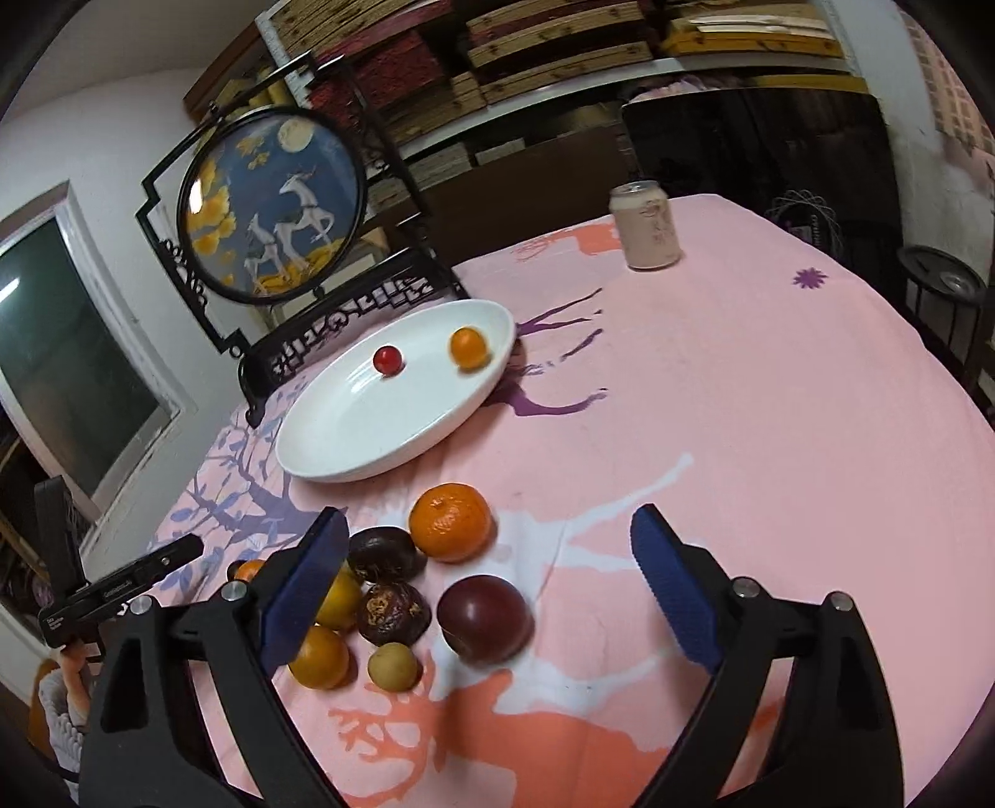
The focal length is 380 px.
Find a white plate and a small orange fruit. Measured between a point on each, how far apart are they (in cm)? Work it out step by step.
White plate: at (349, 448), depth ~ 32.5 cm
Small orange fruit: at (467, 347), depth ~ 32.7 cm
Difference in the image plane ~ 13.8 cm
Depth difference = 32.7 - 32.5 = 0.2 cm
Total distance = sqrt(difference in the image plane**2 + depth difference**2) = sqrt(13.8**2 + 0.2**2) = 13.8 cm
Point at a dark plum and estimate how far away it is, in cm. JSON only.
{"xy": [485, 616], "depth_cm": 13.5}
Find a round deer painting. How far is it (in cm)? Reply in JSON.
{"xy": [273, 206], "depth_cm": 42.7}
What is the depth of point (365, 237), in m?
1.163
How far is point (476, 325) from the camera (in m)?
0.382
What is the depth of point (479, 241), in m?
1.149
